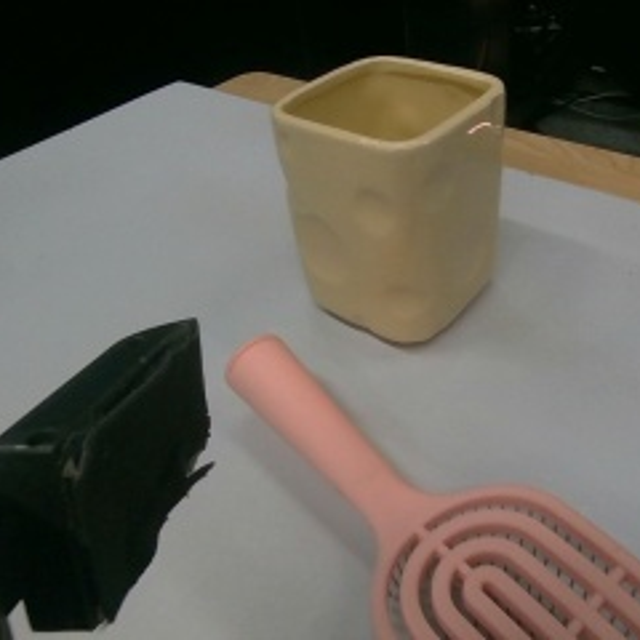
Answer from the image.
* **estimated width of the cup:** 9.8 cm.
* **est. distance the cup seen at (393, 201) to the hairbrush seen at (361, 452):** 9.7 cm.
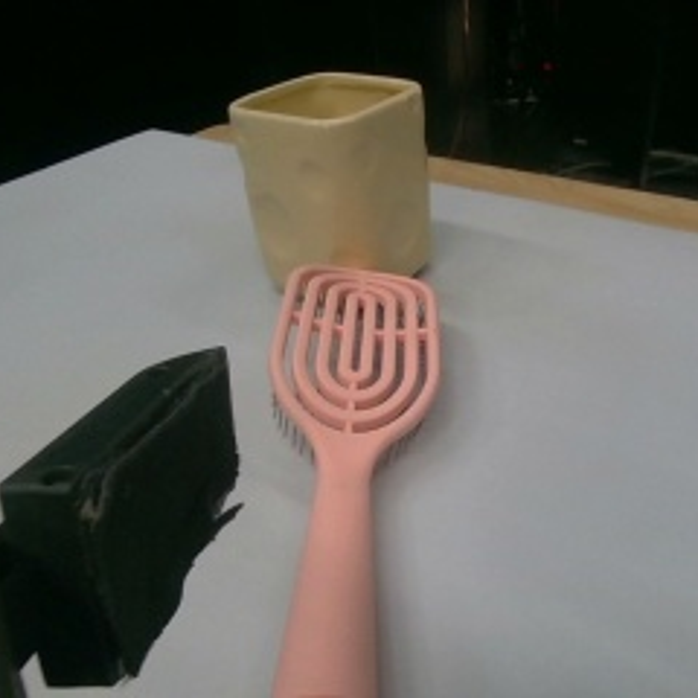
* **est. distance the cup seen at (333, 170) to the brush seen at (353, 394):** 11.5 cm.
